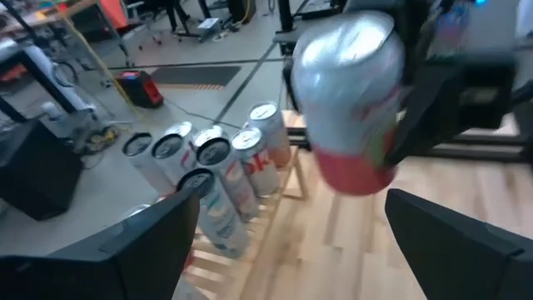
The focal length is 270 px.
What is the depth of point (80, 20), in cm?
354.4
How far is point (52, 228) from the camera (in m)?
2.030
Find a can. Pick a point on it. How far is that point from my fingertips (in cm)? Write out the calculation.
Where the fingertips would meet: pixel (293, 199), depth ~ 11.0 cm
Can: pixel (354, 100), depth ~ 14.5 cm
Ahead = object depth - fingertip depth = 14.5 - 11.0 = 3.5 cm
Right of the fingertips ~ 3.6 cm
Down from the fingertips ~ -4.7 cm
Total distance = sqrt(ahead**2 + right**2 + down**2) = sqrt(3.5**2 + 3.6**2 + (-4.7)**2) = 6.9 cm
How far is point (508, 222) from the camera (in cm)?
52.3
